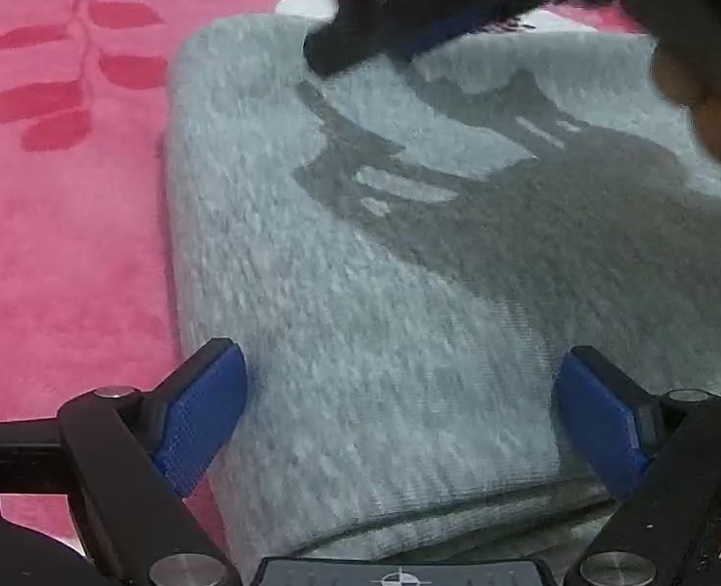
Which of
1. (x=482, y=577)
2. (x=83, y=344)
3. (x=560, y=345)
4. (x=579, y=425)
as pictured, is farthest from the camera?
(x=83, y=344)

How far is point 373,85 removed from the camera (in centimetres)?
24.9

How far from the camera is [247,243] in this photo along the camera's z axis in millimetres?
189

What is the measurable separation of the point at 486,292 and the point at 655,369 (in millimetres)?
43

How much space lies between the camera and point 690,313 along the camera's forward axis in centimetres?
17.0

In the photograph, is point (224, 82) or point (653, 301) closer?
point (653, 301)

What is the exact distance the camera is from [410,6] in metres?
0.17

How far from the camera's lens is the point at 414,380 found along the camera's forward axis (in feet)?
0.48

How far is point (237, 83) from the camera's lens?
248mm

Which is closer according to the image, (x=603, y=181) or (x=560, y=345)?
(x=560, y=345)

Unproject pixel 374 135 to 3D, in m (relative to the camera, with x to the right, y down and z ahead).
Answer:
(0.004, -0.049, 0.223)

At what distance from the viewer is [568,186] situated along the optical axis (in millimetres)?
214

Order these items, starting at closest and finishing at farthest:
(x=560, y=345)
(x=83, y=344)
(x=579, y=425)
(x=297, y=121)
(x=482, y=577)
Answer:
(x=482, y=577)
(x=579, y=425)
(x=560, y=345)
(x=83, y=344)
(x=297, y=121)

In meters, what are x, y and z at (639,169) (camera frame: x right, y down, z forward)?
(0.094, -0.040, 0.229)

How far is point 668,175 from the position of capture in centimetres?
23.0

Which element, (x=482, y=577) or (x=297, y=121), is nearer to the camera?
(x=482, y=577)

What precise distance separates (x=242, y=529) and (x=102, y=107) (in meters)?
0.25

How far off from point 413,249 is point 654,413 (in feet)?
0.29

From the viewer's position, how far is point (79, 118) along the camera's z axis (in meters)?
0.30

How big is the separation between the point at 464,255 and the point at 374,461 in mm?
68

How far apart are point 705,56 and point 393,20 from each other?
0.08m

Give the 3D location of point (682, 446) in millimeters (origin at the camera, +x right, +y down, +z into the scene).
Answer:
(40, 21, 85)

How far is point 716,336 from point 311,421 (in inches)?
3.95
